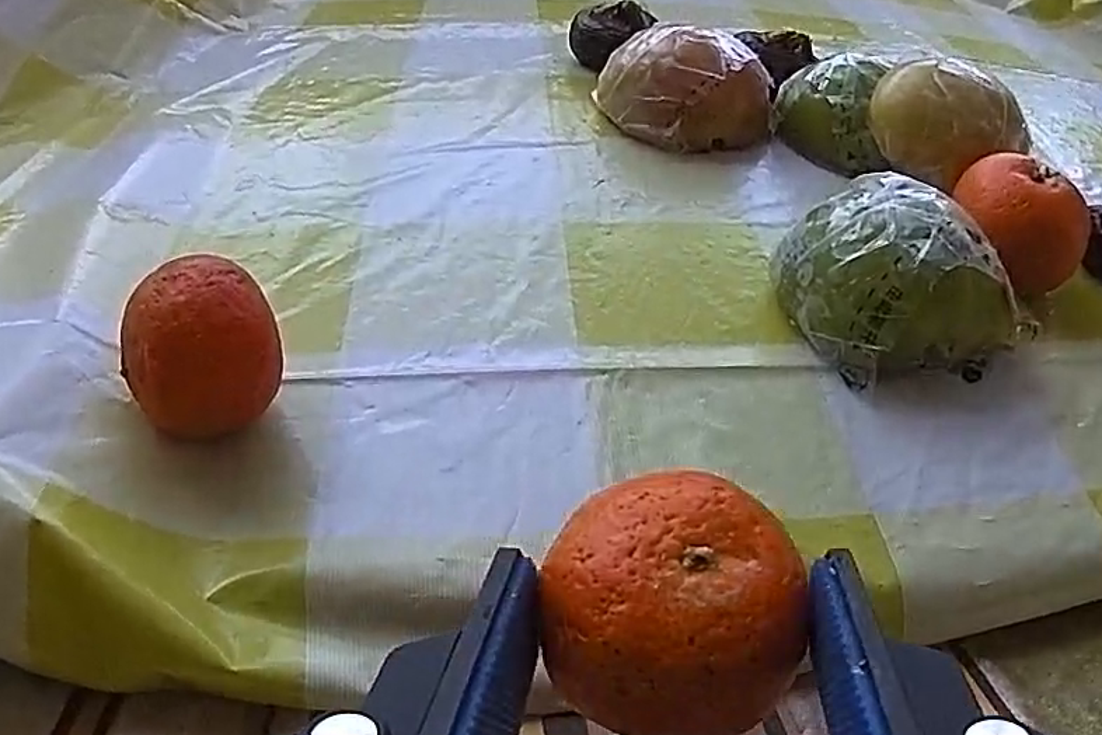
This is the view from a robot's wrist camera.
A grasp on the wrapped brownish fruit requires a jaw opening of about 6.3 cm.
